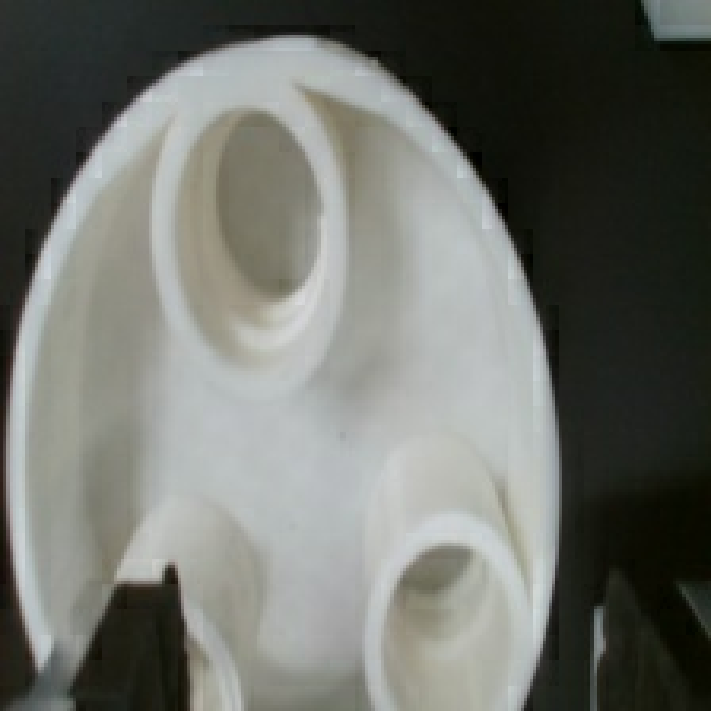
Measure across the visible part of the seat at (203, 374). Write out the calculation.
True size ≈ 9.7 cm
Edges: (14, 374), (547, 374)
Size in pixels = 547 − 14 = 533 px
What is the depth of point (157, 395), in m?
0.115
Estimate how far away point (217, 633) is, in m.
0.100
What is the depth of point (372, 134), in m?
0.104
